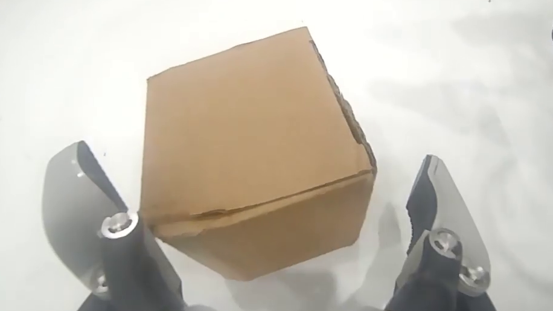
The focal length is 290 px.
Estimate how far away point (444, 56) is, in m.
0.23
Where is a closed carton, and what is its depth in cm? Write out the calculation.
Position in the image: (248, 142)
Endpoints: (141, 197), (358, 123)
Size in pixels = sqrt((358 - 141)**2 + (197 - 123)**2) = 229 px
Real size ~ 8.1 cm
Depth = focal length * real size / size in pixels = 290 * 8.1 / 229 = 10.3 cm
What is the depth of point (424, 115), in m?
0.20
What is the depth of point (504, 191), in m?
0.16
